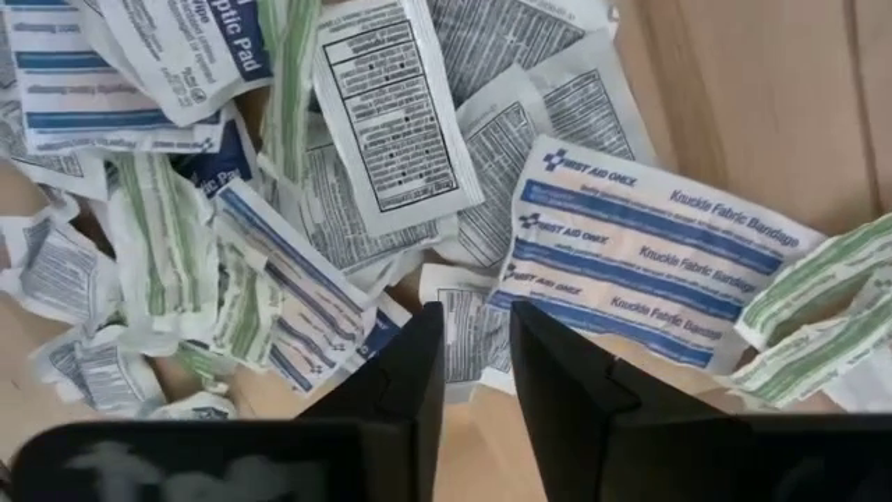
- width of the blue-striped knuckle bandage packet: 5.1 centimeters
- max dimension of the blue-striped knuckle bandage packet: 7.5 centimeters
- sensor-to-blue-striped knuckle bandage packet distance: 12.7 centimeters
